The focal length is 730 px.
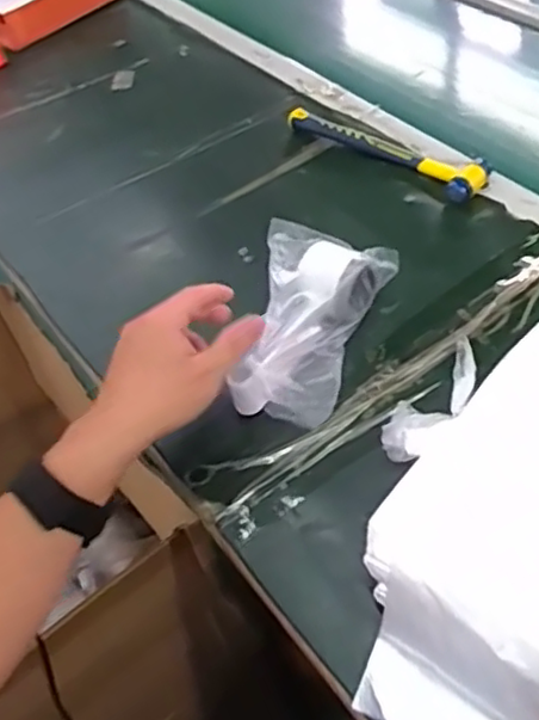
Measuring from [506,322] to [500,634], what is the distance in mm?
265

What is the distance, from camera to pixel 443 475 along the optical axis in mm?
468

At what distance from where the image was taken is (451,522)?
453 mm

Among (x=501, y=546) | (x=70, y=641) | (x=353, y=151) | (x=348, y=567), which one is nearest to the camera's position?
(x=501, y=546)

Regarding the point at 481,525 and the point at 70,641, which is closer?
the point at 481,525

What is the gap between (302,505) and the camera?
519mm

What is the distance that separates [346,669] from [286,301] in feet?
0.89

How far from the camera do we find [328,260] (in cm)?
59.9

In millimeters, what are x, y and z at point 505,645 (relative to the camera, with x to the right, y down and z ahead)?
(132, 158, 403)

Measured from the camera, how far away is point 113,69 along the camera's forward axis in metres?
0.98

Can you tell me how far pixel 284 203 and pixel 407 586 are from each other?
0.43m

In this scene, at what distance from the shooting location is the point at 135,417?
1.583 ft

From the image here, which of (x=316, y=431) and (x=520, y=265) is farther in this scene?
(x=520, y=265)

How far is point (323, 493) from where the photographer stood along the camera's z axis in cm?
52.3

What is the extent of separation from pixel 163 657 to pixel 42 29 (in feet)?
2.82

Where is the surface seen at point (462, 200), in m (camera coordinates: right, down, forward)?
(0.193, -0.160, 0.702)

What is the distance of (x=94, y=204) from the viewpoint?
0.79m

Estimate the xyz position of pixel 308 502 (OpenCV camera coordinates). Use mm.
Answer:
(29, 99, 520)

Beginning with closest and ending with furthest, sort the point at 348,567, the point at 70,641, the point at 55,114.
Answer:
the point at 348,567
the point at 70,641
the point at 55,114

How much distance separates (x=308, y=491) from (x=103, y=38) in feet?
2.68

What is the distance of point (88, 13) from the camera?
1101 millimetres

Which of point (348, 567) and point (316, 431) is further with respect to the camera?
point (316, 431)

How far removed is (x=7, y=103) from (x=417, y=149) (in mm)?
538
